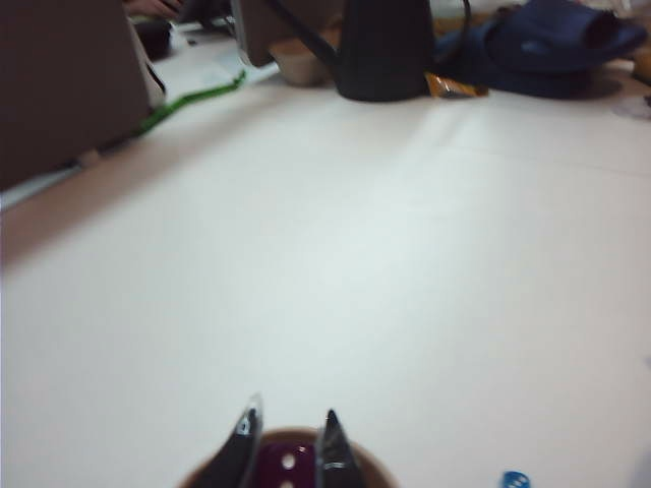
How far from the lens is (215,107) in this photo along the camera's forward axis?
683 mm

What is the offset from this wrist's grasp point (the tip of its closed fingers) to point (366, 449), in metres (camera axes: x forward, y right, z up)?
(0.149, 0.026, -0.070)

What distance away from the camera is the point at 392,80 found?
63.9cm

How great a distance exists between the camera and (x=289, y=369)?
0.290 metres

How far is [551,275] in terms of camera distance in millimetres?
342

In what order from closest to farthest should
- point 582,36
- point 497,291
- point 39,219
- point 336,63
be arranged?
point 497,291 < point 39,219 < point 582,36 < point 336,63

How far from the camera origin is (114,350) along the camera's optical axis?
312 millimetres

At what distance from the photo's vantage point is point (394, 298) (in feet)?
1.098

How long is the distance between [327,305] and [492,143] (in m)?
0.309

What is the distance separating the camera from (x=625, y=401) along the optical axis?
0.840ft

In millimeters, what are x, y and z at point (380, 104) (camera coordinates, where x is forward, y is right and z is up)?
(646, 65, 197)

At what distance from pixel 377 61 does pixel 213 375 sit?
0.493m

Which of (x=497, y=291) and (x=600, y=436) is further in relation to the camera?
(x=497, y=291)

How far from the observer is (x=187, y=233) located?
42.1cm

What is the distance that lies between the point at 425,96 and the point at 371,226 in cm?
33.1

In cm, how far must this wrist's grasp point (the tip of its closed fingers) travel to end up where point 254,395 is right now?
19.2

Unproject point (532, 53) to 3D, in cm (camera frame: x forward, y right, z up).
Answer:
(59.2, 25.3, 24.5)

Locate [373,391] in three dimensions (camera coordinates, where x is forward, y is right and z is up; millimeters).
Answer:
(272, 23, -86)

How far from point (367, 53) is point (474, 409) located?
511mm

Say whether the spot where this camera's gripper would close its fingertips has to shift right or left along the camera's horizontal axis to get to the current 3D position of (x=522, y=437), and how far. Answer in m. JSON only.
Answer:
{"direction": "right", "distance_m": 0.108}

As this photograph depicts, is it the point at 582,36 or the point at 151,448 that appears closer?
the point at 151,448

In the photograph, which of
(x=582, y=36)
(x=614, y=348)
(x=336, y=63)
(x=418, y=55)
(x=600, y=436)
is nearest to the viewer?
(x=600, y=436)

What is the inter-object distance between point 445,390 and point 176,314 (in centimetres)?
19.4

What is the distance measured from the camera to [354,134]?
22.54 inches

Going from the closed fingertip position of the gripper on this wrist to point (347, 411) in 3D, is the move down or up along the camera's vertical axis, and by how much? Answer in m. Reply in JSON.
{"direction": "down", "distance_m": 0.057}

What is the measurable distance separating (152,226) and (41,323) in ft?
0.423

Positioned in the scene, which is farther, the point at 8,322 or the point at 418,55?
the point at 418,55
